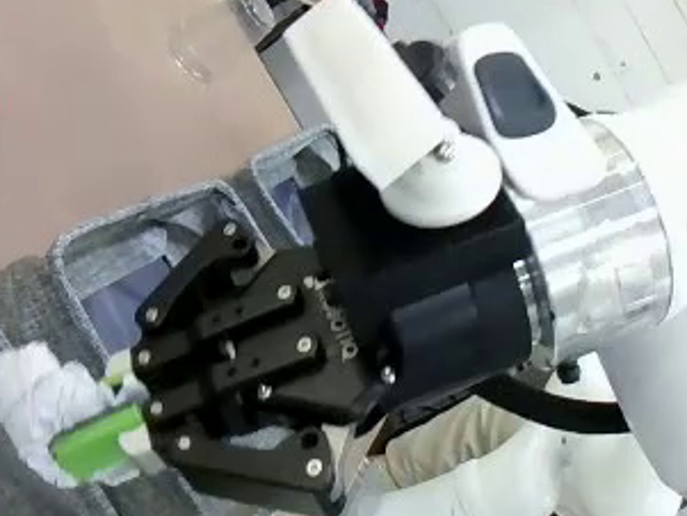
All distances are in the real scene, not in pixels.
Measured point to point, pixel (245, 494) and pixel (245, 377) are 0.04 m apart.
distance from pixel (213, 250) to pixel (624, 53) is roughly 3.44 m
Looking through the camera, pixel (633, 124) is about 0.30 m away.
The scene depth at pixel (626, 14) is 3.37 m.
The vector from pixel (286, 236) to pixel (633, 124) has a length of 0.51 m.
Of pixel (624, 53) and pixel (245, 494), the lower depth value goes to pixel (245, 494).
The picture puts pixel (213, 250) at a depth of 0.32 m.
In this image, the depth of pixel (245, 377) is roughly 0.28 m.
